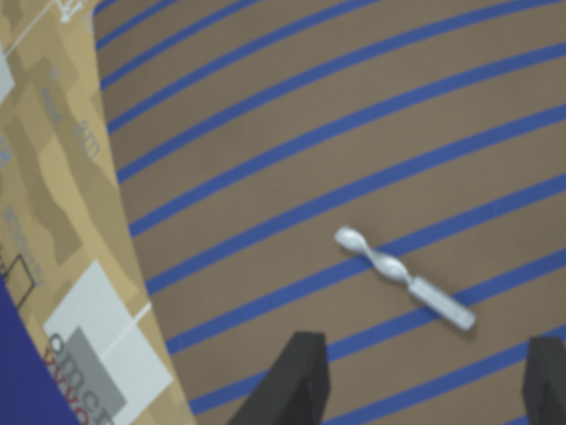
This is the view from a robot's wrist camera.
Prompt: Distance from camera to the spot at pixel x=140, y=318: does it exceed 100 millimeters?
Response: Yes.

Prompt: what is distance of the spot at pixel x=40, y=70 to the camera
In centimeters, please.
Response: 31.4 centimeters from the camera.

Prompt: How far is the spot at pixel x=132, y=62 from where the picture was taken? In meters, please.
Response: The camera is 0.280 meters from the spot at pixel x=132, y=62.

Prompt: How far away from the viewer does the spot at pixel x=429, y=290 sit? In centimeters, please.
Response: I'd estimate 19.4 centimeters.

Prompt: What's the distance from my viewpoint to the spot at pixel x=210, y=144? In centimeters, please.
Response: About 25.0 centimeters from the camera.

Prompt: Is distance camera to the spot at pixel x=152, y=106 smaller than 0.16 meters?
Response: No.

